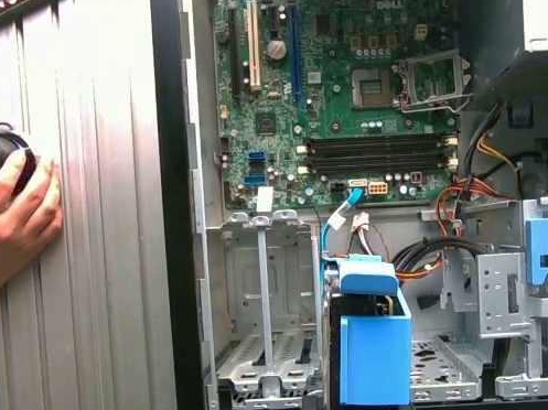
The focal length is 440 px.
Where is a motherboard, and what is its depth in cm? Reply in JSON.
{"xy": [342, 81], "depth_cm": 44.5}
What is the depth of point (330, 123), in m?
0.447
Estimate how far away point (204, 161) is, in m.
0.402
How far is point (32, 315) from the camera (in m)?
0.474
